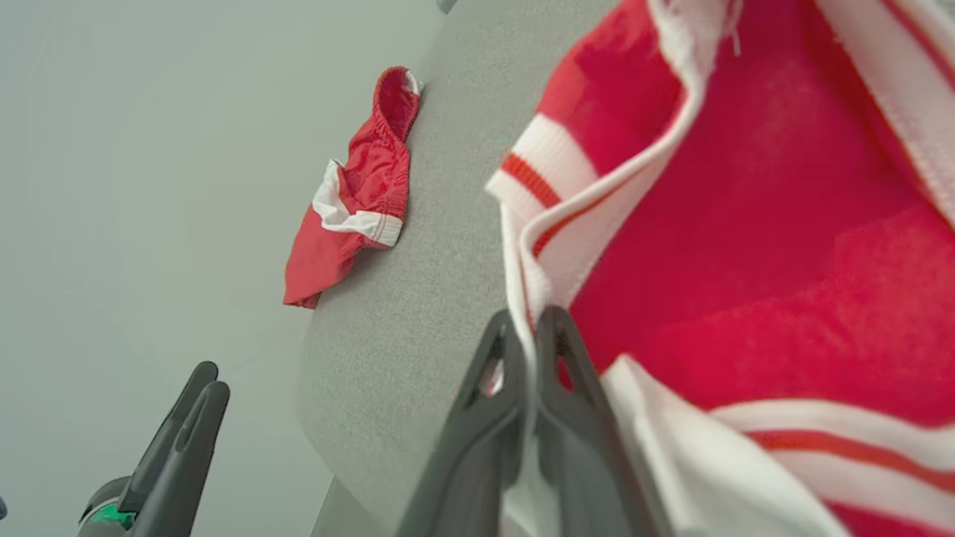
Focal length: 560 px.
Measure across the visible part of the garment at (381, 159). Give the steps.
Actual size ≈ 23.3 cm
Edge pixels: (315, 307), (417, 80)
Apparent size = √((417 − 315)² + (307 − 80)²) = 249 px
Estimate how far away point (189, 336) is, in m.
0.794
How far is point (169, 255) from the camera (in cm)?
77.1
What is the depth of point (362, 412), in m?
0.400
